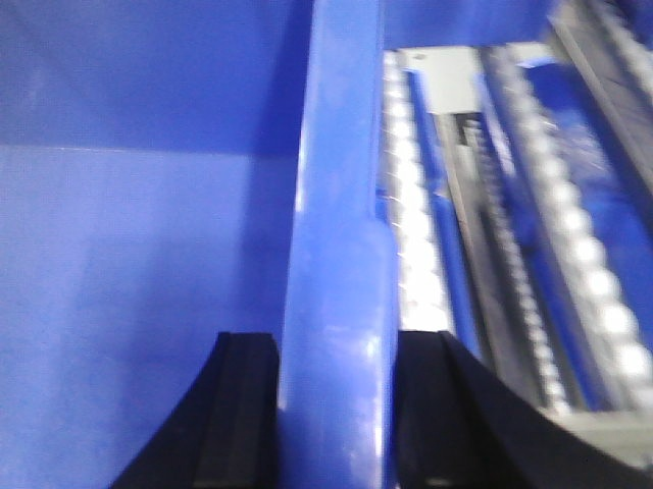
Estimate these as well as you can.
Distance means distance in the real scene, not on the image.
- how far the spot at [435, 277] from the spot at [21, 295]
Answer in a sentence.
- The real-world distance between the spot at [435, 277] and the spot at [21, 295] is approximately 29.7 cm.
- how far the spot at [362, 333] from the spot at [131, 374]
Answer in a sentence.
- The real-world distance between the spot at [362, 333] and the spot at [131, 374] is approximately 20.1 cm.
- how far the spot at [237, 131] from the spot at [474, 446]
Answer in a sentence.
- The real-world distance between the spot at [237, 131] and the spot at [474, 446] is approximately 23.9 cm.
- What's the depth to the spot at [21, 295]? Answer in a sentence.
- The camera is separated from the spot at [21, 295] by 28.0 cm.
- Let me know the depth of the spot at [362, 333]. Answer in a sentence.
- Relative to the camera, the spot at [362, 333] sits at a depth of 9.9 cm.
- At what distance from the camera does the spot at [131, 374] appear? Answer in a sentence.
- From the viewpoint of this photo, the spot at [131, 374] is 26.0 cm away.
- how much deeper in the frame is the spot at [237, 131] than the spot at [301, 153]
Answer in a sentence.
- The difference in camera distance, the spot at [237, 131] minus the spot at [301, 153], is 16.5 cm.
